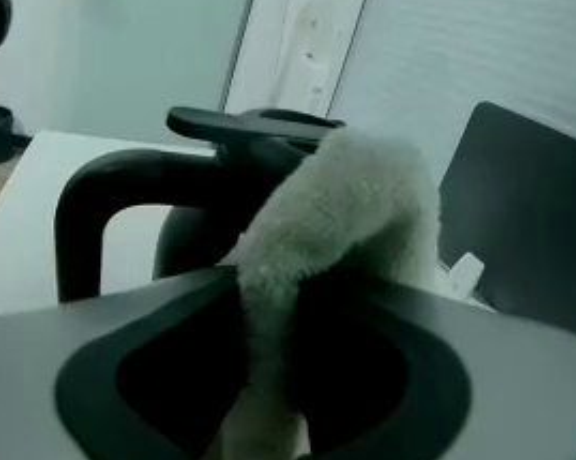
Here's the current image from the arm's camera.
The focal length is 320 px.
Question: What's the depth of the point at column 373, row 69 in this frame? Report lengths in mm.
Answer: Looks like 606 millimetres.

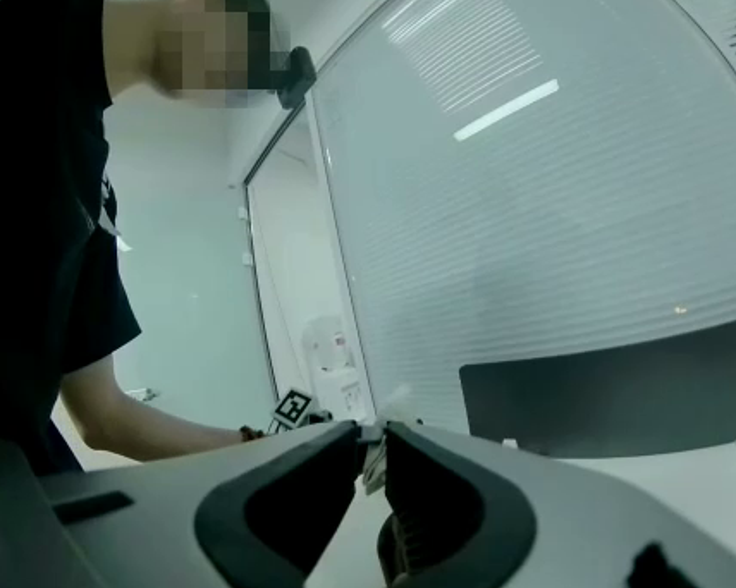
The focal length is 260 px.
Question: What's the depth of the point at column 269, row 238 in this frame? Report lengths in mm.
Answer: Looks like 1964 millimetres.

